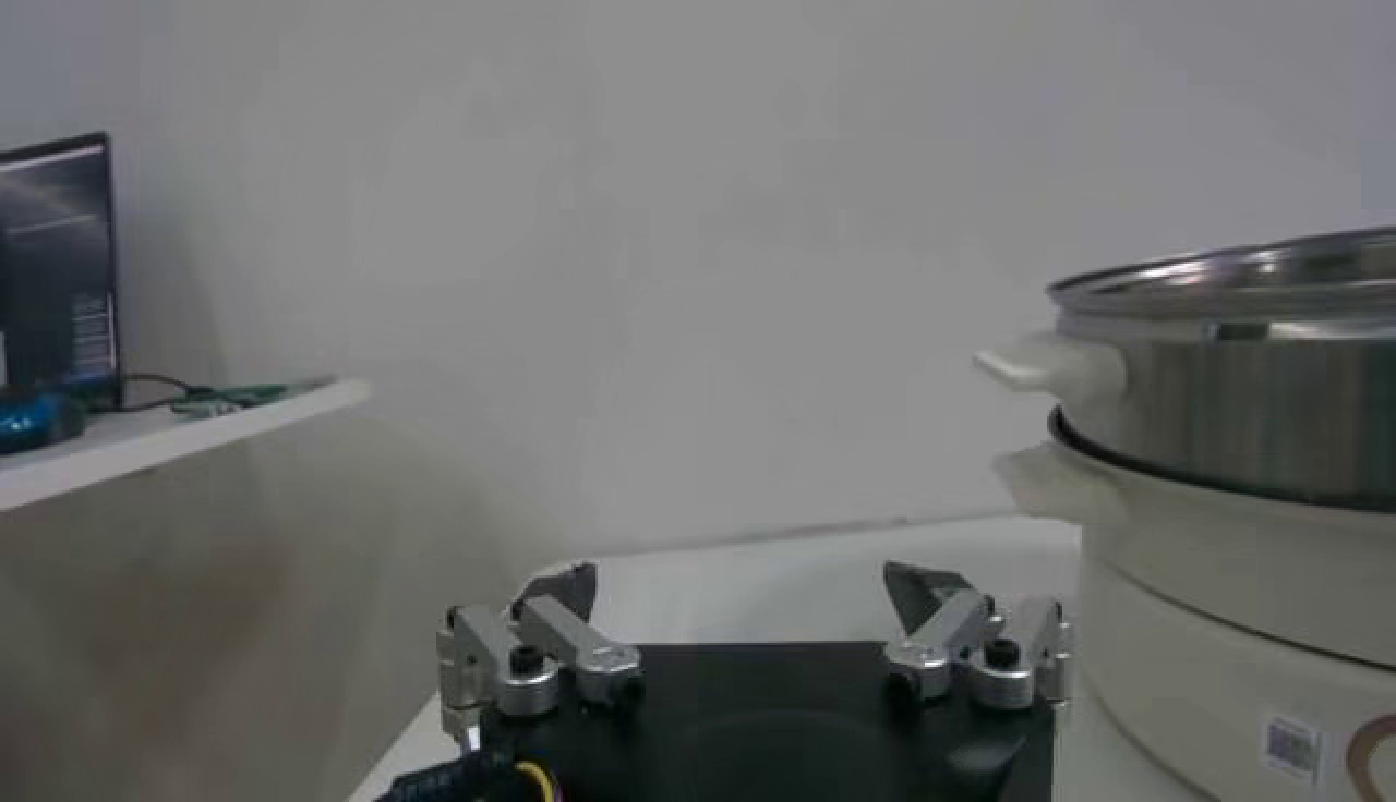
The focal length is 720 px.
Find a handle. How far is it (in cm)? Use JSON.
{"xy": [1054, 362], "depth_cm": 30.7}
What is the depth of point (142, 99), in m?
0.71
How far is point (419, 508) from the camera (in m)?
0.74
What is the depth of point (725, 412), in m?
0.68
